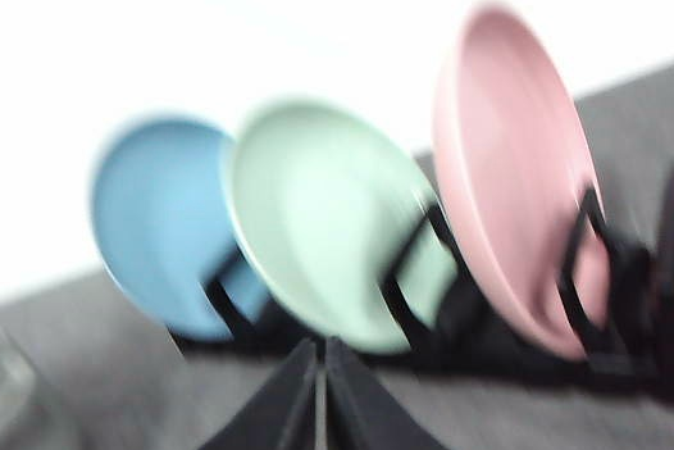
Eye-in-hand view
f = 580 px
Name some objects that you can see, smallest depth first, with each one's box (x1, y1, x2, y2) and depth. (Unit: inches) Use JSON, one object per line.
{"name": "pink plate", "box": [433, 5, 609, 360], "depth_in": 15.1}
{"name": "light green plate", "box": [224, 101, 456, 354], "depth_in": 17.8}
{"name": "blue plate", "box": [91, 117, 269, 341], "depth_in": 20.3}

